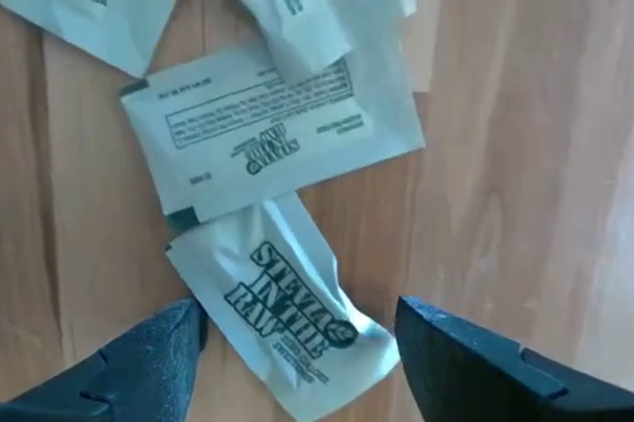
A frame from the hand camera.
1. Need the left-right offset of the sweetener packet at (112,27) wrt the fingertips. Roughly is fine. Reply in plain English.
Should be 41 mm left.
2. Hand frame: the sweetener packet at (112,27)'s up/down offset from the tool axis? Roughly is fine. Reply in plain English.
That's 66 mm up, gripper frame.
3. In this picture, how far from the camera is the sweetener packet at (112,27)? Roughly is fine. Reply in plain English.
Depth: 88 mm.
